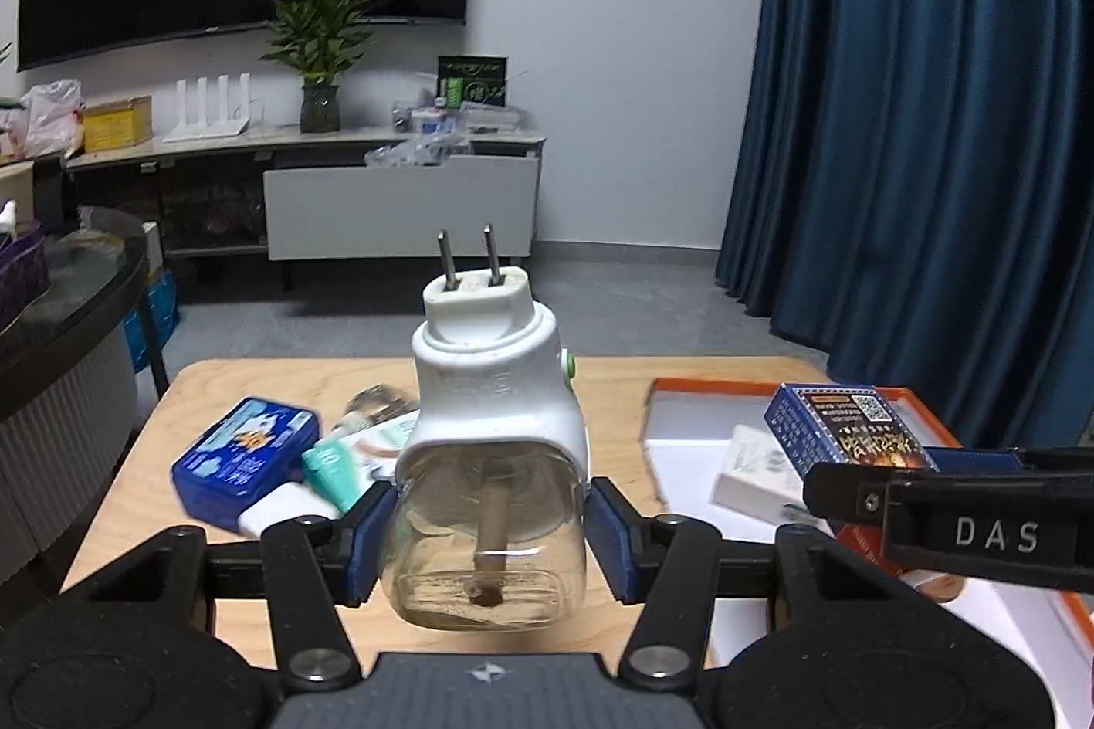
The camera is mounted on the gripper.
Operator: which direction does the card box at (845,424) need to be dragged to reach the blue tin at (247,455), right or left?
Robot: Left.
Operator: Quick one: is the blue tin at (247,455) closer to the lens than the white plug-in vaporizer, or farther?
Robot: Farther.
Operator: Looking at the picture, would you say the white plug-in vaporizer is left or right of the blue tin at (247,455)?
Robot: Right.
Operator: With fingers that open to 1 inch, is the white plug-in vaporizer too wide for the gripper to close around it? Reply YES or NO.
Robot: YES.
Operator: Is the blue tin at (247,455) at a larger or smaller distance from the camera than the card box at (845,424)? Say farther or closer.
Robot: Farther.
